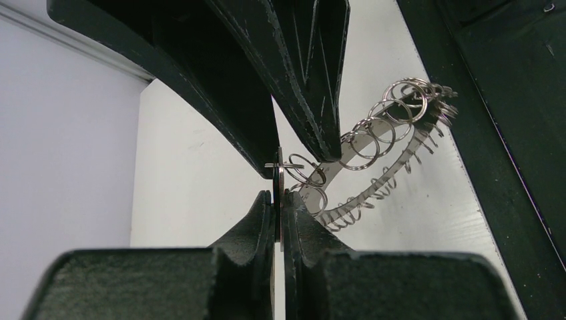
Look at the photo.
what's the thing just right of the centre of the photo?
It's a curved metal strip with a row of wire rings along it.
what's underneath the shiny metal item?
A white tabletop is underneath it.
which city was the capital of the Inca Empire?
Cusco was the capital of the Inca Empire.
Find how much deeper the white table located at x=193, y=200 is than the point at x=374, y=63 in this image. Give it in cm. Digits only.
18.3
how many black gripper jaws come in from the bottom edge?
Two jaws
